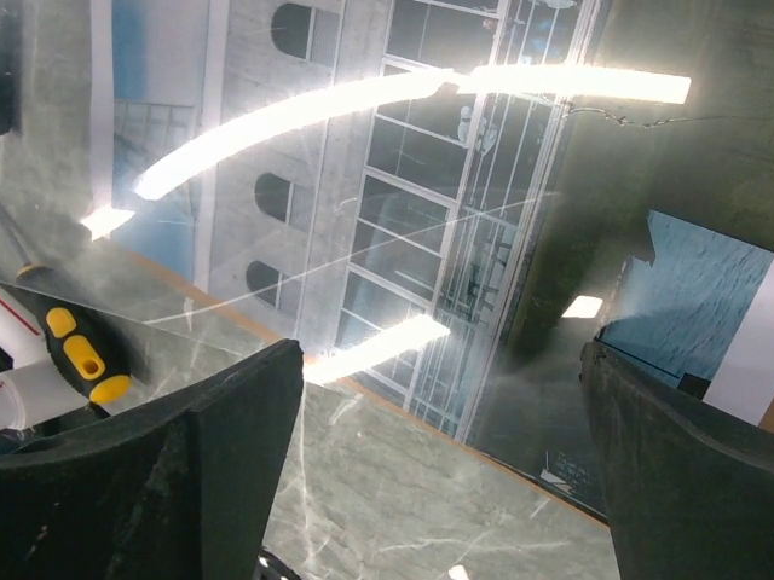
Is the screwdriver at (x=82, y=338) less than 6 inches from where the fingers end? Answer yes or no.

No.

